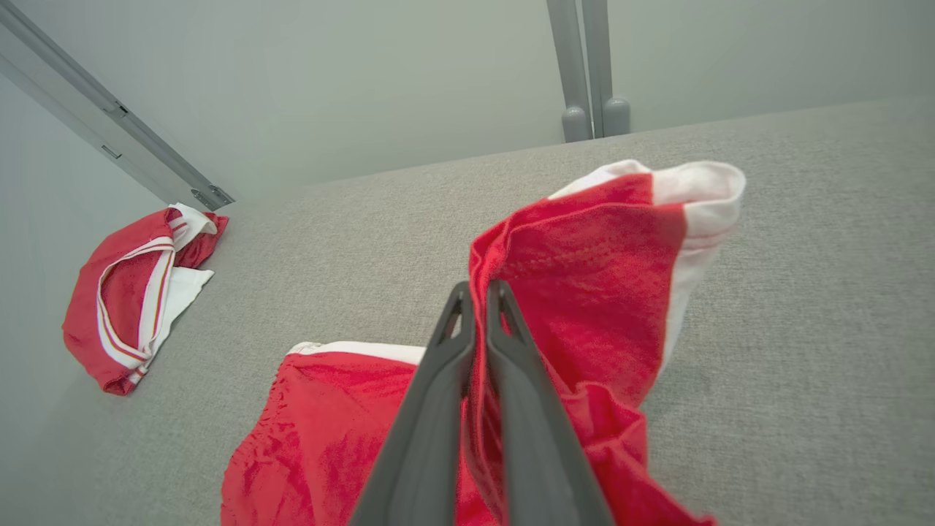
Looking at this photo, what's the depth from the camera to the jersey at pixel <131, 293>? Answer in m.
The camera is 0.399 meters from the jersey at pixel <131, 293>.
